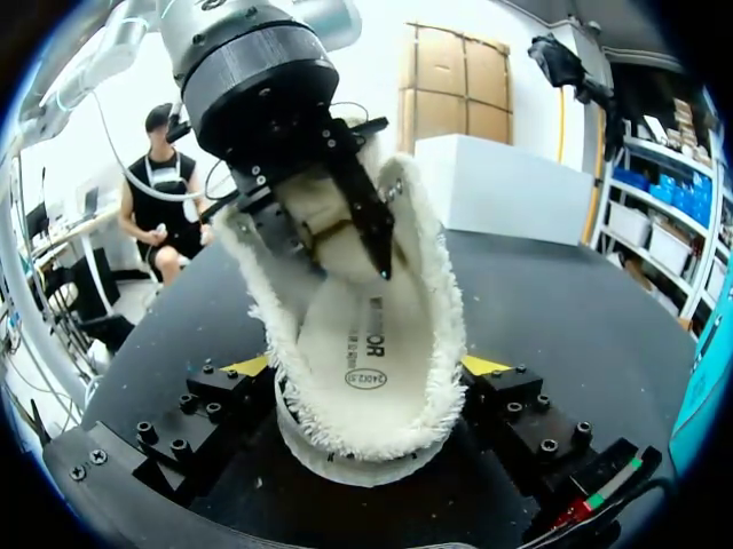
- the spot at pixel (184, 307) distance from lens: 0.16 m
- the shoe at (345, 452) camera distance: 0.06 m
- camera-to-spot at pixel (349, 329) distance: 0.12 m
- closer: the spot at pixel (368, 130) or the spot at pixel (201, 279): The spot at pixel (368, 130)
